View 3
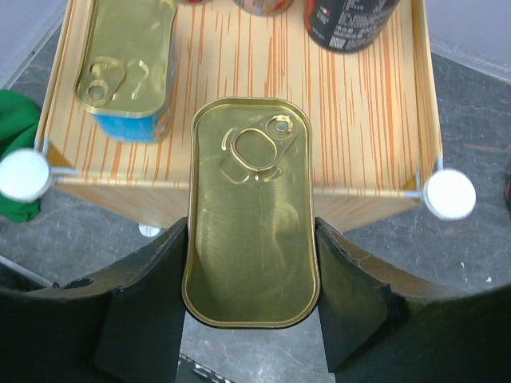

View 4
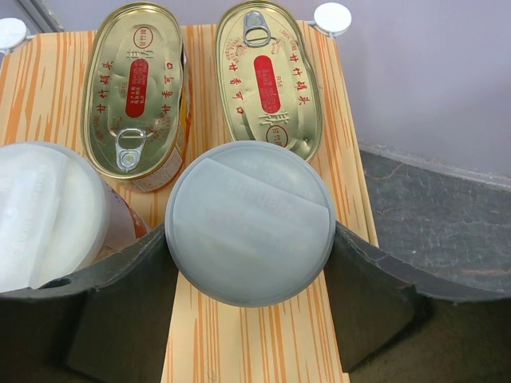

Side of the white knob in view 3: right.
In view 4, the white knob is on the left.
